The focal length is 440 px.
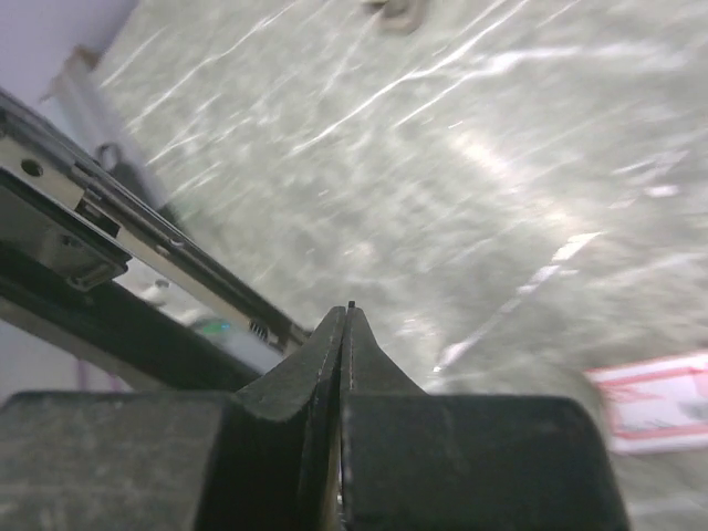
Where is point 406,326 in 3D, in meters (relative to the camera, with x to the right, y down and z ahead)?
(0.028, 0.040, 0.277)

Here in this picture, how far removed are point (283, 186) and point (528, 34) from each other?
197 millimetres

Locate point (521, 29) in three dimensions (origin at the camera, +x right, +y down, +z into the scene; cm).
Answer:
(10.0, -14.7, 27.1)

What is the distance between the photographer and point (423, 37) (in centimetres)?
30.2

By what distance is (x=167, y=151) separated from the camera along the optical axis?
413 mm

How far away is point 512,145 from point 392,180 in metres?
0.080

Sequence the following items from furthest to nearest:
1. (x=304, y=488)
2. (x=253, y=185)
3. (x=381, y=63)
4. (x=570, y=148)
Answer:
(x=253, y=185) → (x=381, y=63) → (x=570, y=148) → (x=304, y=488)

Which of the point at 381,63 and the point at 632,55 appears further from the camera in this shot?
the point at 381,63

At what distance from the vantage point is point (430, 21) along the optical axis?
301 mm

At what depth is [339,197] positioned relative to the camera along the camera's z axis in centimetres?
31.5

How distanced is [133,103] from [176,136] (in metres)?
0.089

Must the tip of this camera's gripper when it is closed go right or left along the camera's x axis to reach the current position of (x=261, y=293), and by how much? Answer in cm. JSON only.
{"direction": "left", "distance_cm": 7.2}

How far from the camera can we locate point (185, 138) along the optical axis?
40.3 centimetres

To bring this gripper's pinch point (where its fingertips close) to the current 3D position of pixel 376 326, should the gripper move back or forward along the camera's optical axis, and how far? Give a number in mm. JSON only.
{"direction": "forward", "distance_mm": 137}

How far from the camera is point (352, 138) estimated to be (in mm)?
317

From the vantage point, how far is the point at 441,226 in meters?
0.276

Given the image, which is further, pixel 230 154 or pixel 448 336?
pixel 230 154

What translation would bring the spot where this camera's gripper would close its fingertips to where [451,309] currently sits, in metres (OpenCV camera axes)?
(0.060, 0.009, 0.116)

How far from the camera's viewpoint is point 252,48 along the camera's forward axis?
38.0 cm

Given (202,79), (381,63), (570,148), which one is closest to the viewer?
(570,148)

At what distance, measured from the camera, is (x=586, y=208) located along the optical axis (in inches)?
9.39

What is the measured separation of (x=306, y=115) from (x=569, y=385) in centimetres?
26.1

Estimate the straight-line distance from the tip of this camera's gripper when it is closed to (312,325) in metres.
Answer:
0.164

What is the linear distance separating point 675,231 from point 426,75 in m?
0.179

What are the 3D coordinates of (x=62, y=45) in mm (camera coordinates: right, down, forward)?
(-350, -254, 503)

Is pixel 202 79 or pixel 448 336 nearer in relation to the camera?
pixel 448 336
